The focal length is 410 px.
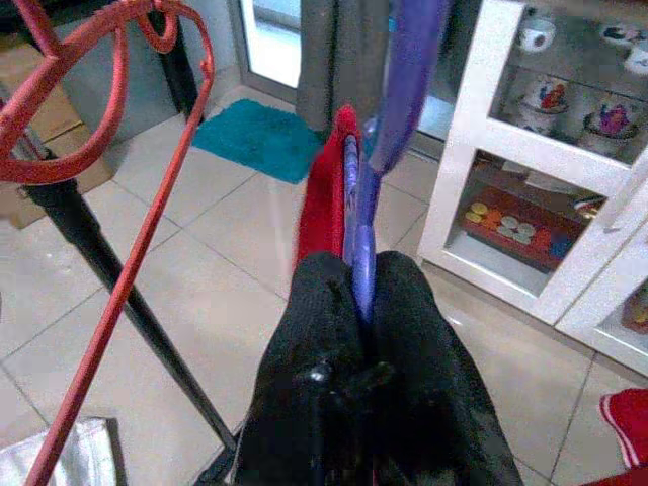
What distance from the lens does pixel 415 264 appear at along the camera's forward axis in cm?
8.6

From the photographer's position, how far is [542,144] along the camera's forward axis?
682mm

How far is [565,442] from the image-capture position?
2.657 feet

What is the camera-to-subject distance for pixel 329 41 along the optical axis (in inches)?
41.82

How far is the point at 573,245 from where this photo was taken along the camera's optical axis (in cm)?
76.2

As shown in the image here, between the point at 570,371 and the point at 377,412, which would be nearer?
the point at 377,412

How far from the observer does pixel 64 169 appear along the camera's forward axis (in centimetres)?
14.8

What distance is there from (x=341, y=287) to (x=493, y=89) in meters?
0.704

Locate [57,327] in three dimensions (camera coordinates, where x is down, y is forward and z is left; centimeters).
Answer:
(21.8, 100.5, 66.4)

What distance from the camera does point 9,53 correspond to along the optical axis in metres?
1.054

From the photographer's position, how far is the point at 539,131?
72.5 cm

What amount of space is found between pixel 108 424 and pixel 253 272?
0.462 meters

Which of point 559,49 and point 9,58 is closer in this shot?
point 559,49

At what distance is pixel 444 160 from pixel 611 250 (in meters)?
0.332

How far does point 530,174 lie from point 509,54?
250mm

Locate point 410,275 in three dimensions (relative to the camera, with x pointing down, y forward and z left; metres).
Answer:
(0.007, 0.080, -0.017)

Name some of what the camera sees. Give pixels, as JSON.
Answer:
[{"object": "purple hanger", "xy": [390, 120]}]

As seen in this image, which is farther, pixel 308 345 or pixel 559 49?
pixel 559 49
